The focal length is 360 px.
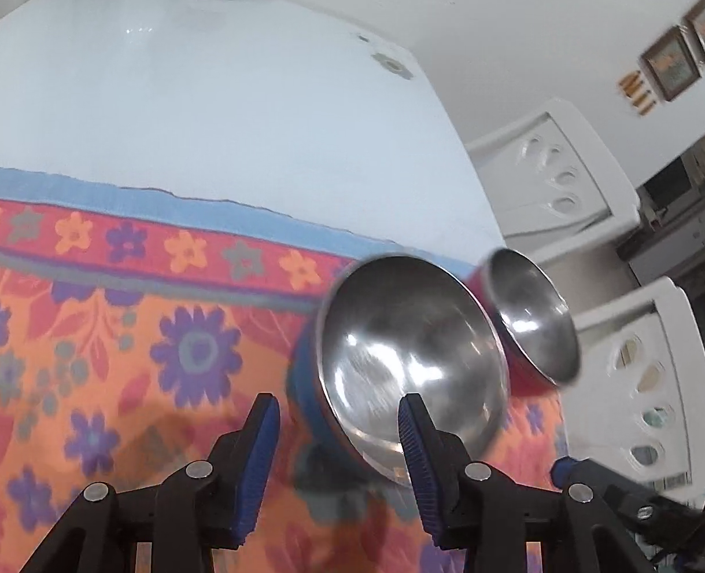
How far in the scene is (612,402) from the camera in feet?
1.46

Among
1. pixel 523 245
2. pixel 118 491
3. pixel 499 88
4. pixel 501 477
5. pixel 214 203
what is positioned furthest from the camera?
pixel 499 88

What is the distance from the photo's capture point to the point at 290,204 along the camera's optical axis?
26.1cm

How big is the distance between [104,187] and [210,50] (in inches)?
10.13

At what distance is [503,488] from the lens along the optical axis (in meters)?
0.07

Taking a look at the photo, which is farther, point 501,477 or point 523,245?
point 523,245

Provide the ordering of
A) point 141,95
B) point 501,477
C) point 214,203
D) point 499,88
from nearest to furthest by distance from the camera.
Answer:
point 501,477 → point 214,203 → point 141,95 → point 499,88

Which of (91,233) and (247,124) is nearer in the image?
(91,233)

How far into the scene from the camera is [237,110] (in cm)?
29.0

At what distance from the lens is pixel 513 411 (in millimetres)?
269

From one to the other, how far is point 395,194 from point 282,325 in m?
0.19

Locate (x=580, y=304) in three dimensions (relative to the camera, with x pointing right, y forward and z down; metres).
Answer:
(1.818, 2.403, 0.112)

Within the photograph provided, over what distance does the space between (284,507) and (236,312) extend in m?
0.11

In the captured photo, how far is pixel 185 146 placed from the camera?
23.8 cm

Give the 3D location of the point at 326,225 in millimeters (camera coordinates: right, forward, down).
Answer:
(-19, 266, -46)

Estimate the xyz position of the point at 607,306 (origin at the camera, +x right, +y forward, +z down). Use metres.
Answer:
(0.439, 0.495, 0.025)

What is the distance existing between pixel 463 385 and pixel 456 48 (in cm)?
79.2

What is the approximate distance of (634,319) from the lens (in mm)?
463

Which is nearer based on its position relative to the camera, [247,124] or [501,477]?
[501,477]

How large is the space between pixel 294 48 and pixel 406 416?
0.50 meters

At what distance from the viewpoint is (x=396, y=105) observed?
0.46m

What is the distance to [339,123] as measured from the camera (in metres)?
0.36

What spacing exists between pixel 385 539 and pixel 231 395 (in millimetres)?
123
